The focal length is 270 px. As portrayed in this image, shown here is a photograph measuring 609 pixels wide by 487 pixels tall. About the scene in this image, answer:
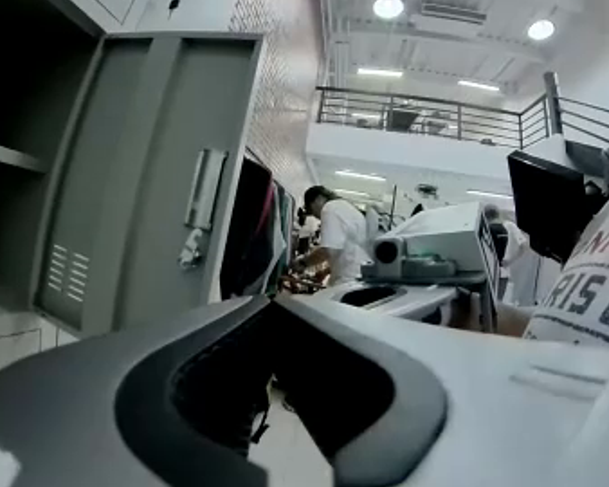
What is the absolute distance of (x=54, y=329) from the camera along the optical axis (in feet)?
1.046

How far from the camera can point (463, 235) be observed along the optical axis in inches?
6.95

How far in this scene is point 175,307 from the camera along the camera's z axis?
287 mm

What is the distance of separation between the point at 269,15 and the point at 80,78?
92.34 inches

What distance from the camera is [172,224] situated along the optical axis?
28.1cm

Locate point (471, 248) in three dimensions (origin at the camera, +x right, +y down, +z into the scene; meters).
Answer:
(0.112, 0.007, 0.176)

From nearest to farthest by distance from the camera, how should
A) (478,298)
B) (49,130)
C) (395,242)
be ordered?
(478,298) → (395,242) → (49,130)

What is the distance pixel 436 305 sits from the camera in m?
0.152

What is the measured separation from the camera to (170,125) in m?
0.273

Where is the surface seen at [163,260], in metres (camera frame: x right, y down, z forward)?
(-0.156, 0.025, 0.284)

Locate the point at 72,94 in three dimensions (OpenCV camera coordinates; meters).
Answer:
(-0.323, -0.192, 0.257)

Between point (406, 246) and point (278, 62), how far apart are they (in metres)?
2.811

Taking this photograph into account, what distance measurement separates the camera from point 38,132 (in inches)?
10.28

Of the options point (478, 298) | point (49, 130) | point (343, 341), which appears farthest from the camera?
point (49, 130)

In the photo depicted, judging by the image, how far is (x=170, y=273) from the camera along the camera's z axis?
28.5 cm

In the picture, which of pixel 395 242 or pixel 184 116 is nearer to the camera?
pixel 395 242

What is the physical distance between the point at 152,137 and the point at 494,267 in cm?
36.0

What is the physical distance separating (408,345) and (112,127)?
0.385 metres

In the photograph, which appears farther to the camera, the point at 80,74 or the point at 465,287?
the point at 80,74

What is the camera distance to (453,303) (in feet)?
0.549

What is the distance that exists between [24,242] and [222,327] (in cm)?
40.6

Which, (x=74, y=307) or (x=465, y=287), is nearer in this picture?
(x=465, y=287)

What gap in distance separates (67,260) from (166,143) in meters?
0.217
